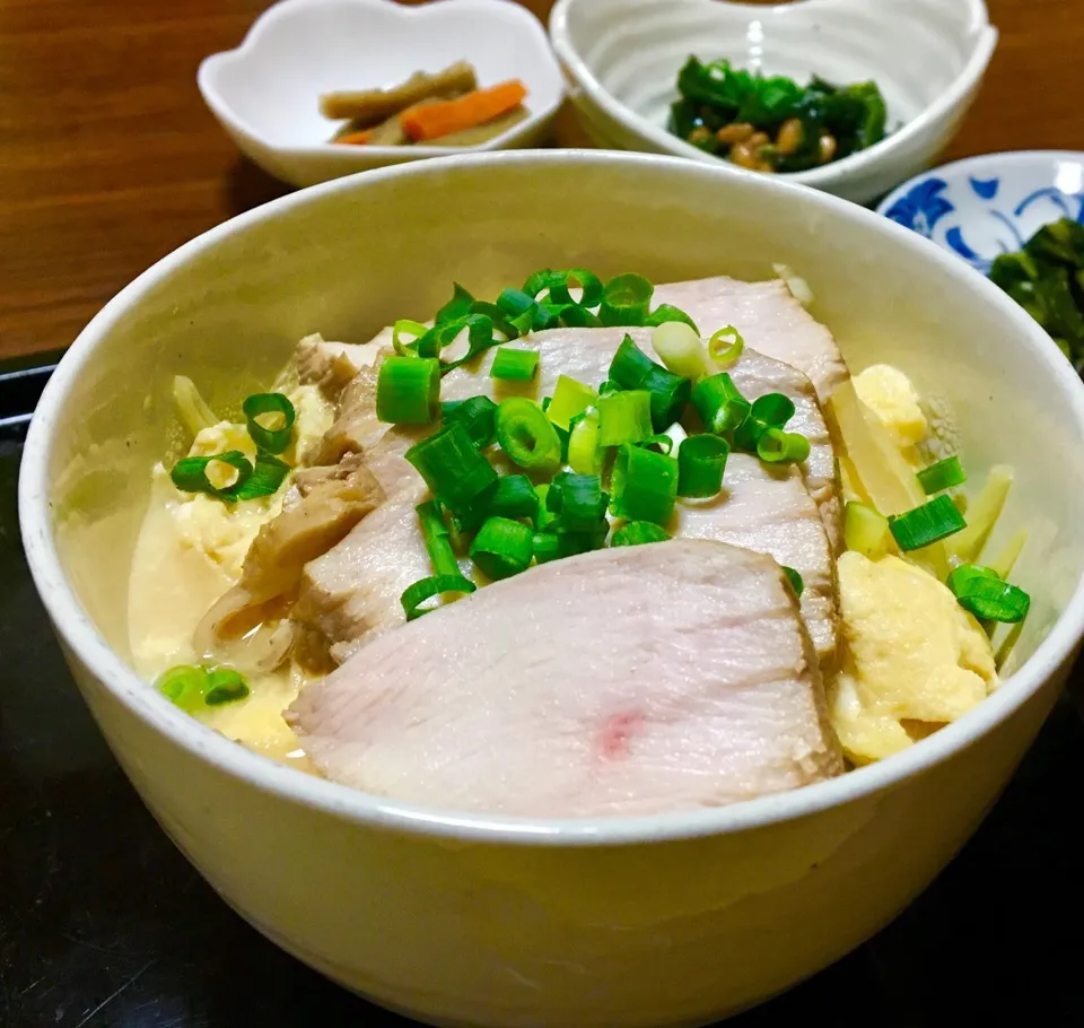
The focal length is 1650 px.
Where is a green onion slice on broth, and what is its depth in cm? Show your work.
Pixel: (926, 523)
Endpoints: (892, 536), (960, 513)
Span in pixels = sqrt((960 - 892)^2 + (536 - 513)^2) = 72 px
Real span ≈ 1.0 cm
Distance from the camera = focal length * real span / span in pixels = 1650 * 1.0 / 72 = 22.9 cm
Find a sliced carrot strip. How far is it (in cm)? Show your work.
Pixel: (463, 111)
Endpoints: (403, 130), (526, 90)
Span in pixels = sqrt((526 - 403)^2 + (130 - 90)^2) = 129 px
Real span ≈ 3.2 cm
Distance from the camera = focal length * real span / span in pixels = 1650 * 3.2 / 129 = 40.9 cm
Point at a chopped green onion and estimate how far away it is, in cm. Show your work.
Pixel: (241, 484)
Endpoints: (171, 476), (287, 475)
Span in pixels = sqrt((287 - 171)^2 + (476 - 475)^2) = 116 px
Real span ≈ 1.8 cm
Distance from the camera = focal length * real span / span in pixels = 1650 * 1.8 / 116 = 25.6 cm
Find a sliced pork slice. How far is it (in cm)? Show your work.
Pixel: (585, 694)
Endpoints: (291, 721), (815, 667)
Span in pixels = sqrt((815 - 291)^2 + (721 - 667)^2) = 527 px
Real span ≈ 6.3 cm
Distance from the camera = focal length * real span / span in pixels = 1650 * 6.3 / 527 = 19.7 cm
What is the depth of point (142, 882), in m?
0.231
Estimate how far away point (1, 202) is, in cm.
38.7
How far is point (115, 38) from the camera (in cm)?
46.0
